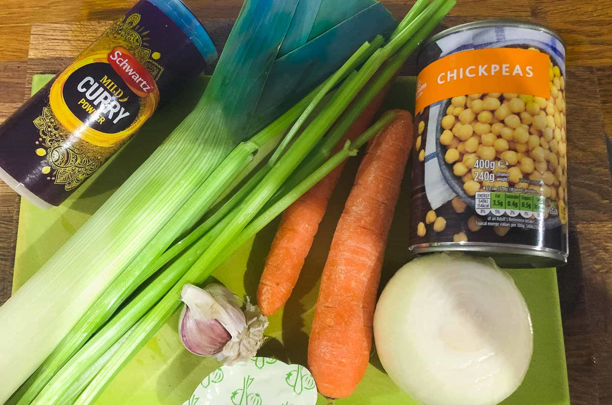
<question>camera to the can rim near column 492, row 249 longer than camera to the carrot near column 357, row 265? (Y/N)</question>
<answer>N</answer>
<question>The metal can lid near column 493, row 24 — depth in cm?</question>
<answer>24.2</answer>
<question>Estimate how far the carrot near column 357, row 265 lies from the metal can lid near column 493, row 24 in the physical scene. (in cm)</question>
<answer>14.6</answer>
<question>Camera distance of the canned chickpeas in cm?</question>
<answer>24.2</answer>
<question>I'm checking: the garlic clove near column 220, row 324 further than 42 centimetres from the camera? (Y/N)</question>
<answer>N</answer>
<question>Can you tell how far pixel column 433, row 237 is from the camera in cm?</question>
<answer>25.0</answer>
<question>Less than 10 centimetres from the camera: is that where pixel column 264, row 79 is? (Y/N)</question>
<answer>N</answer>
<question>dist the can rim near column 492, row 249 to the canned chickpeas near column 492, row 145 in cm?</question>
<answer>5.1</answer>
